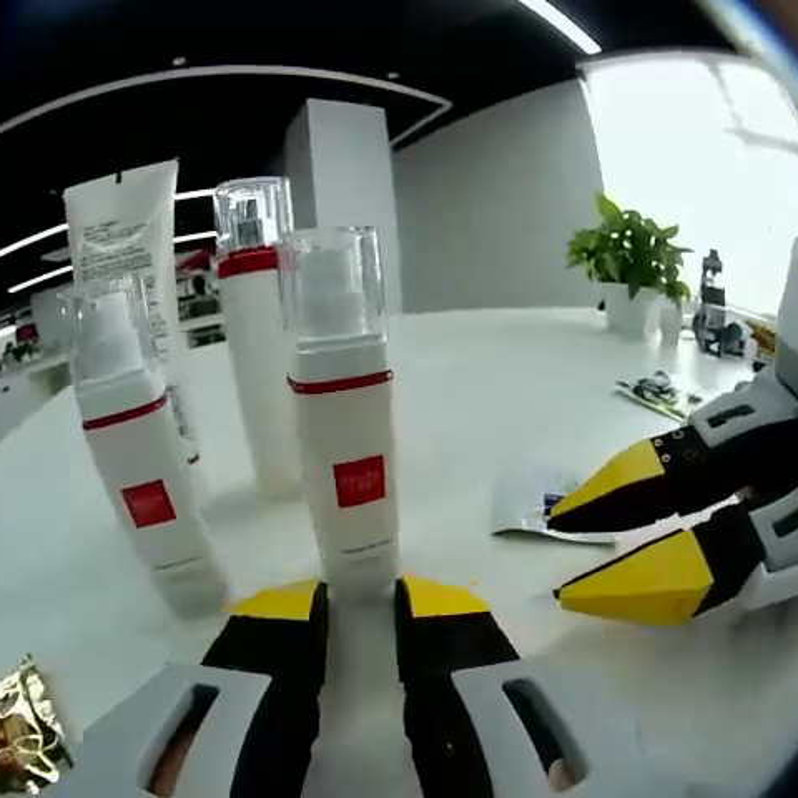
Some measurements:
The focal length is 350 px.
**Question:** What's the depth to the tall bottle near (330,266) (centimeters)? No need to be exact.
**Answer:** About 9 centimeters.

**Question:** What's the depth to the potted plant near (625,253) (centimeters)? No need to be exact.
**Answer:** About 62 centimeters.

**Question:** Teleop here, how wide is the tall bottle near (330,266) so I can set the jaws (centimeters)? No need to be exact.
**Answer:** About 3 centimeters.

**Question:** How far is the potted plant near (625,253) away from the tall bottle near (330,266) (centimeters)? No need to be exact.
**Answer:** About 96 centimeters.

